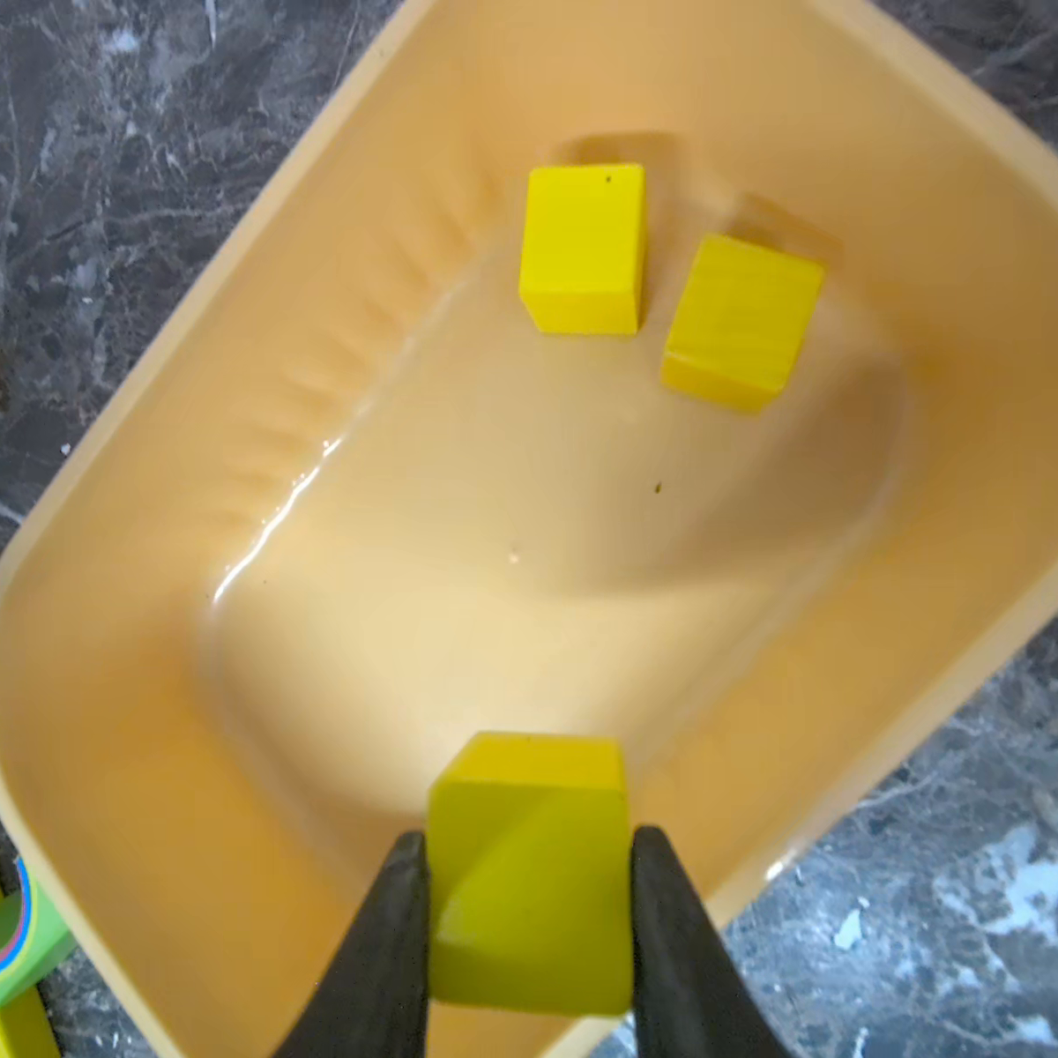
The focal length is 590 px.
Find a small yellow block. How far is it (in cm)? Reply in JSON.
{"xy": [583, 236], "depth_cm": 14.9}
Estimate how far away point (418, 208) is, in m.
0.158
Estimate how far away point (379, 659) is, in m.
0.191
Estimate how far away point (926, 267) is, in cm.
12.9
